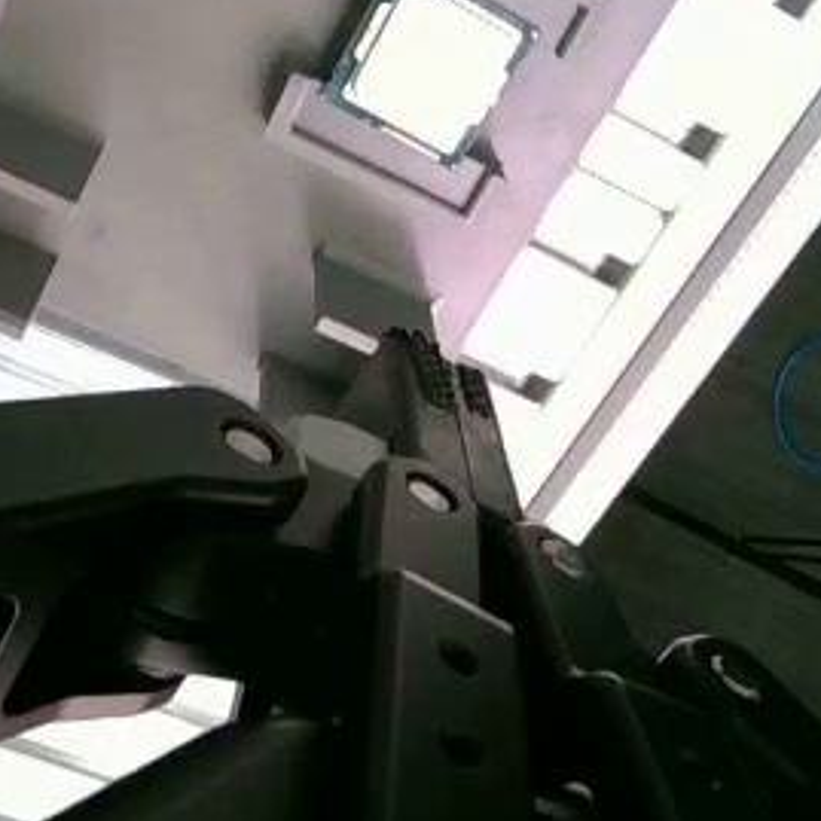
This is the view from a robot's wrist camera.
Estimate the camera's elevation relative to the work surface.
29.8 cm

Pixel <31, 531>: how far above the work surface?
22.2 cm

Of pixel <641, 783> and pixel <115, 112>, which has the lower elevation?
pixel <115, 112>

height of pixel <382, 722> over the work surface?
23.7 cm

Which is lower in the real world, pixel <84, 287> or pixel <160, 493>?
pixel <84, 287>

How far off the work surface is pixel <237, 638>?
21.3 cm

